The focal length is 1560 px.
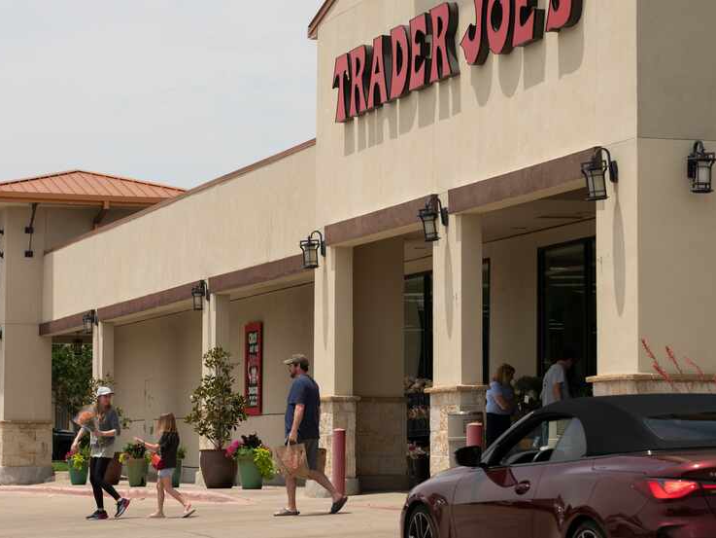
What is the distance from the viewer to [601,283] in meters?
16.3

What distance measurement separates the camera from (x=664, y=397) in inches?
398

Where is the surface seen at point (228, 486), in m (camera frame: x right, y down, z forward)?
(-2.18, 3.66, 26.23)

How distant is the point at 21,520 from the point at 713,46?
10.7 m

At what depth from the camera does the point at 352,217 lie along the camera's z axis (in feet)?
73.0

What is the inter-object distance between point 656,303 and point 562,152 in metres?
2.38

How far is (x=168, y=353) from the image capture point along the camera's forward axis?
3547 centimetres

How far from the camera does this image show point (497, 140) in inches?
729

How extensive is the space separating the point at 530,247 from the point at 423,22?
5097mm

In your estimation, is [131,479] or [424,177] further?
[131,479]

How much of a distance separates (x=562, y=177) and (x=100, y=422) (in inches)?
261

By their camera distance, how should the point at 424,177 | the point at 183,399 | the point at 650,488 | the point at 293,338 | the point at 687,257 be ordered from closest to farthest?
the point at 650,488, the point at 687,257, the point at 424,177, the point at 293,338, the point at 183,399

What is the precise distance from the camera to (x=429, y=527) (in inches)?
454

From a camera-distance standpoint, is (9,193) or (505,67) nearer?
(505,67)

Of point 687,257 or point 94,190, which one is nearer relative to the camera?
point 687,257

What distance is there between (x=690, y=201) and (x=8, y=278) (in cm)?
2490

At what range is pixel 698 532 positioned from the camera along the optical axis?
8.69m

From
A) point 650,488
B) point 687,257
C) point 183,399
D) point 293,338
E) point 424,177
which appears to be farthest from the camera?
point 183,399

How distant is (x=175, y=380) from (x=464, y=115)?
673 inches

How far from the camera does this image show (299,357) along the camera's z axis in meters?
17.9

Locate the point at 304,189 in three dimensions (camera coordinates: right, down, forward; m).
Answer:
(-0.85, -1.27, 24.76)

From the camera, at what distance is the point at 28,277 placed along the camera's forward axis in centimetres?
3819

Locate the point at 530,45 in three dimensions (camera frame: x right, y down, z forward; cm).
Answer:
(198, -256, 1786)
